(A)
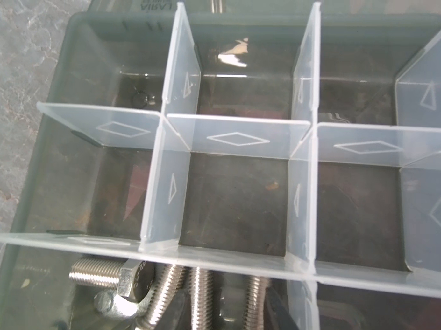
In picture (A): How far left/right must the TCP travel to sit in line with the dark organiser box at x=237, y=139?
I'd say 0.8 cm right.

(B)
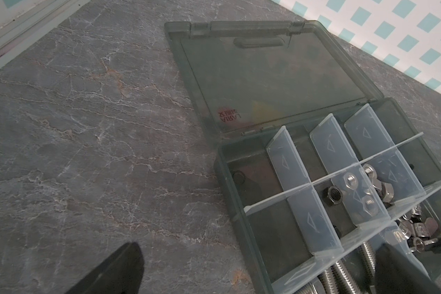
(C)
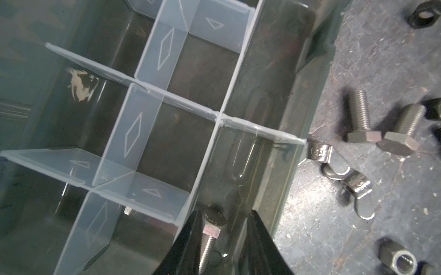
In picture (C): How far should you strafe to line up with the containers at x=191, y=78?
It comes to 3.2 cm left.

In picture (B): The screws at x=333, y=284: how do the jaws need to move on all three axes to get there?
Go 7.9 cm right, 15.1 cm down and 7.9 cm forward.

